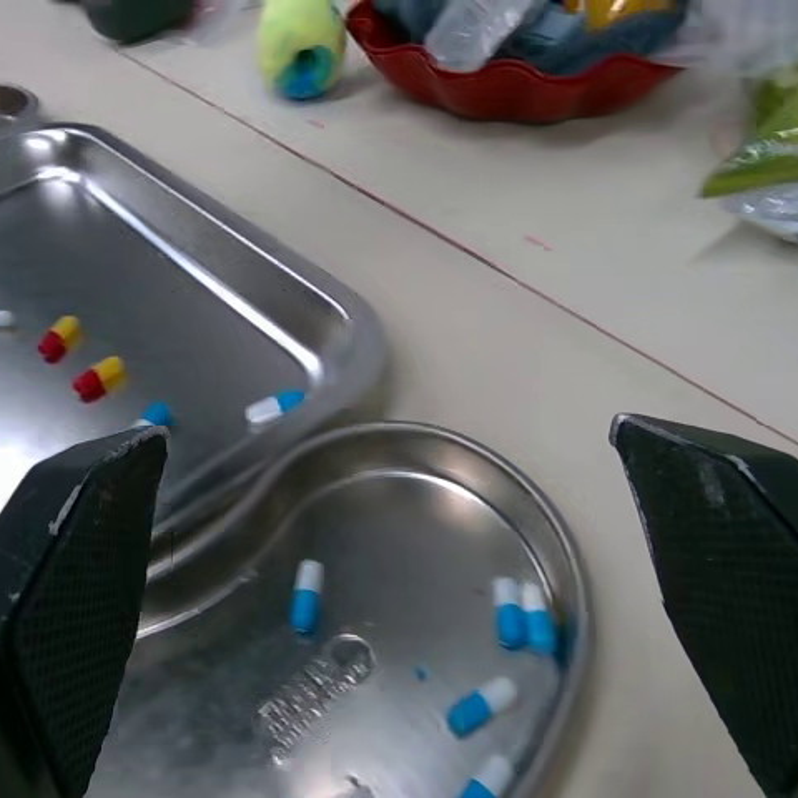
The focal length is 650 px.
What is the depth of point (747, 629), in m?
0.071
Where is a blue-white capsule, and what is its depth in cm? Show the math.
Position in the image: (310, 572)
Edge pixels: (302, 632), (310, 561)
Span in the image = √((310 − 302)² + (632 − 561)²) = 71 px
True span ≈ 2.2 cm
Depth = focal length × true span / span in the image = 650 × 2.2 / 71 = 20.1 cm
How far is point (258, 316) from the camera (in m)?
0.294
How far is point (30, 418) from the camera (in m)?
0.261
